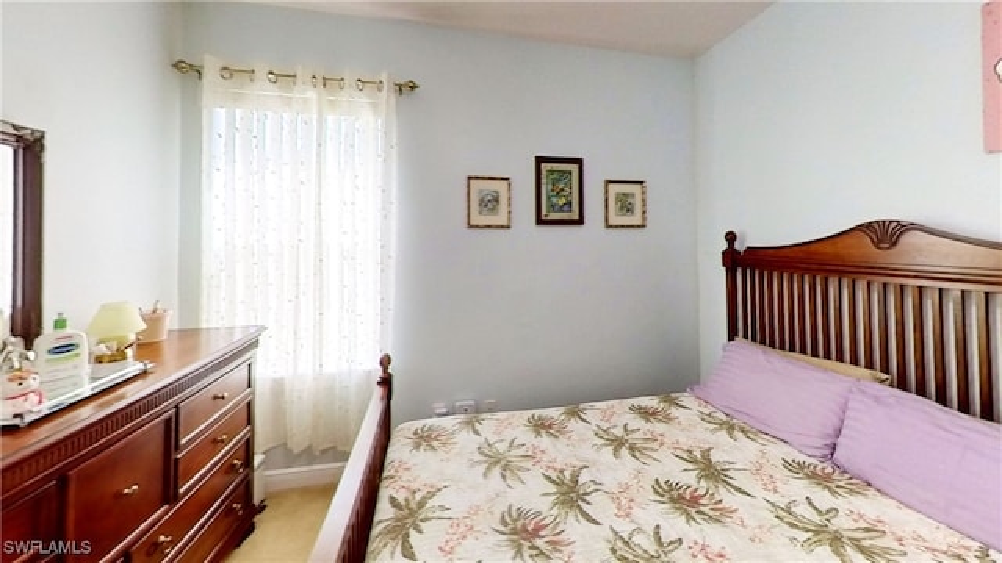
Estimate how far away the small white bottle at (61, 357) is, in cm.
111.9
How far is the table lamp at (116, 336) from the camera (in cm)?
144.8
